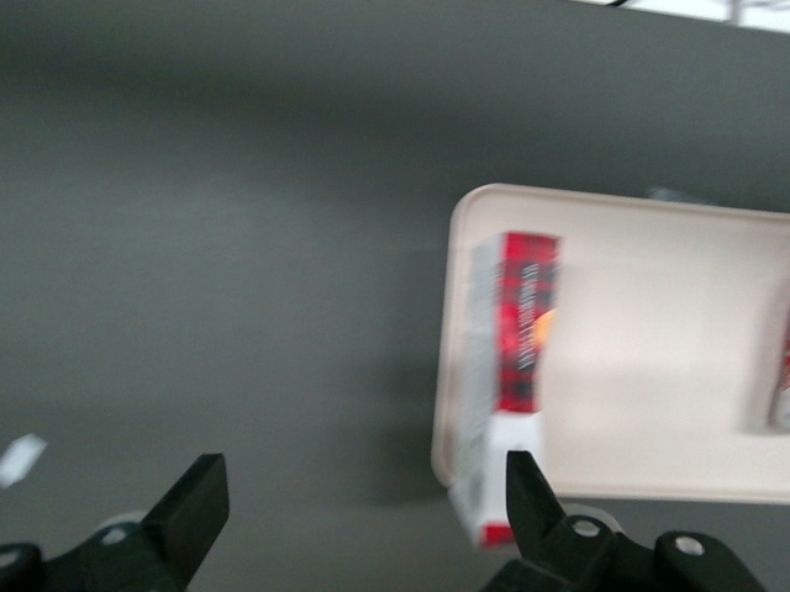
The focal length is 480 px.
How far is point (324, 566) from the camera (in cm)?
41.4
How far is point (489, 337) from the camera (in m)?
0.345
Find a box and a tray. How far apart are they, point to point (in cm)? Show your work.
Box: pixel (525, 321), depth ≈ 32.7 cm
Tray: pixel (643, 371), depth ≈ 43.5 cm
Difference across the image ≈ 14.7 cm
Depth difference = 43.5 - 32.7 = 10.8 cm
Distance = sqrt(difference across the image^2 + depth difference^2) = sqrt(14.7^2 + 10.8^2) = 18.2 cm
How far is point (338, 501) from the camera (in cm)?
41.3
